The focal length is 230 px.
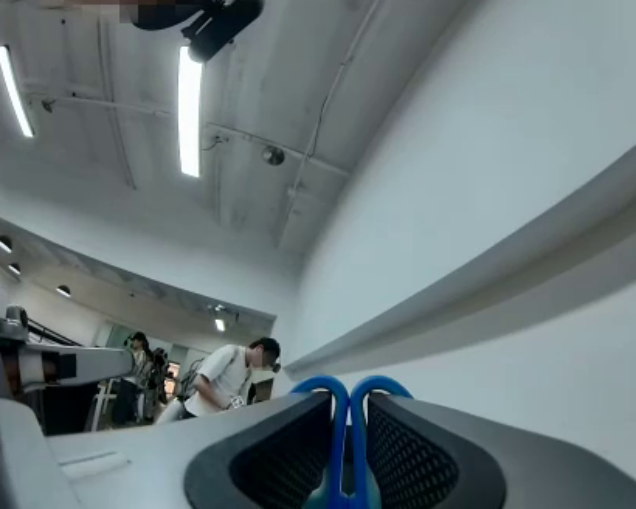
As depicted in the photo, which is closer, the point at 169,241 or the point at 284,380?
the point at 284,380

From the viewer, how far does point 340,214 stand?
2.03m

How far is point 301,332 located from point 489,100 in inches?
80.26

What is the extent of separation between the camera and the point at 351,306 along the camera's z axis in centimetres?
110.8

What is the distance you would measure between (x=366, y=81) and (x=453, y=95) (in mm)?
930

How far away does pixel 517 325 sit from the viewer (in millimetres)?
431

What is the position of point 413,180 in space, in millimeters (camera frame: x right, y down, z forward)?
(387, -314, 908)

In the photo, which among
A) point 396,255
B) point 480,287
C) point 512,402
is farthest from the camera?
point 396,255

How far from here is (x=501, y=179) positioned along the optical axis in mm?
451

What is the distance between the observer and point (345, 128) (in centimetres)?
180.4

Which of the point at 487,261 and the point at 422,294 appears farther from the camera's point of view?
the point at 422,294

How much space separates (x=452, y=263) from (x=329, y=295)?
1.06 meters

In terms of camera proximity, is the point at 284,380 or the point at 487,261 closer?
the point at 487,261

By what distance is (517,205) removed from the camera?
1.274 ft

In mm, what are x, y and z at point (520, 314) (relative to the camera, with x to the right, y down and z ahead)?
(491, 137, 433)

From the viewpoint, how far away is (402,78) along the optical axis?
139.2cm

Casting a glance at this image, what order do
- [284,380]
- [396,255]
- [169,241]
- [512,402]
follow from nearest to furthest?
1. [512,402]
2. [396,255]
3. [284,380]
4. [169,241]

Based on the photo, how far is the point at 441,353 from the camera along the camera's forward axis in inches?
25.51

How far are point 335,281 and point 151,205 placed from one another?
10.286 ft

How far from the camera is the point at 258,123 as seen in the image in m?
2.13

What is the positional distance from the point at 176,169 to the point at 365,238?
2919 mm

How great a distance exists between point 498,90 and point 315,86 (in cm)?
162.3

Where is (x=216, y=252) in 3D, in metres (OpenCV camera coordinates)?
(-1.376, -0.047, 3.119)
